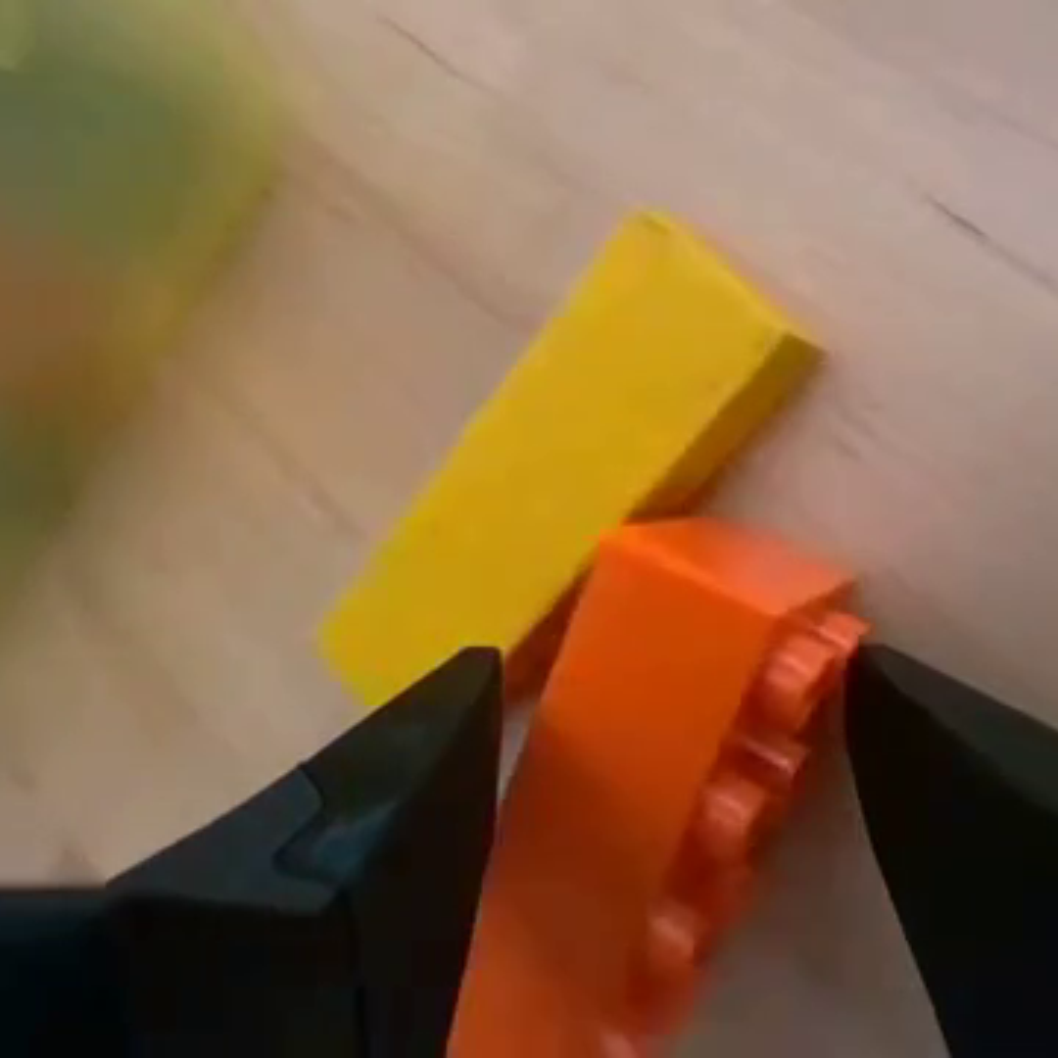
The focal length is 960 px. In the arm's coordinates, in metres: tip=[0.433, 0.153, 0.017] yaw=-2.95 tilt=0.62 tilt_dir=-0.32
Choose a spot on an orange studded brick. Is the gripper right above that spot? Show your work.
Orange studded brick: at (674, 780)
Going straight down, the gripper lands at: (694, 690)
Gap right in the image ≈ 0.005 m, after correcting for the viewing angle (in raw pixels, the point is left of the landing spot)
Gap up in the image ≈ -0.006 m
Image right, in the arm's axes = (cos(yaw), sin(yaw)) = (cos(-2.95), sin(-2.95)) = (-0.982, -0.190)
Image up, in the arm's axes = (-sin(yaw), cos(yaw)) = (0.190, -0.982)
Move = gap right × image right + gap up × image up = 0.005 × (-0.982, -0.190) + (-0.006) × (0.190, -0.982) = (-0.006, 0.005) m
Target = tip + move = (0.433, 0.153) + (-0.006, 0.005) = (0.427, 0.158) m
Distance to move = √((-0.006)² + 0.005²) = 0.008 m
Lined up (within 0.02 m)? 0.008 < 0.02, so yes
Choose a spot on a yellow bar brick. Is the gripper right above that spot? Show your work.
Yellow bar brick: at (556, 486)
Going straight down, the gripper lands at: (694, 690)
Gap right in the image ≈ -0.019 m
Gap up in the image ≈ 0.023 m
Image right, in the arm's axes = (cos(yaw), sin(yaw)) = (cos(-2.95), sin(-2.95)) = (-0.982, -0.190)
Image up, in the arm's axes = (-sin(yaw), cos(yaw)) = (0.190, -0.982)
Move = gap right × image right + gap up × image up = -0.019 × (-0.982, -0.190) + 0.023 × (0.190, -0.982) = (0.023, -0.019) m
Target = tip + move = (0.433, 0.153) + (0.023, -0.019) = (0.456, 0.134) m
Distance to move = √(0.023² + (-0.019)²) = 0.030 m
Lined up (within 0.02 m)? 0.030 ≥ 0.02, so no
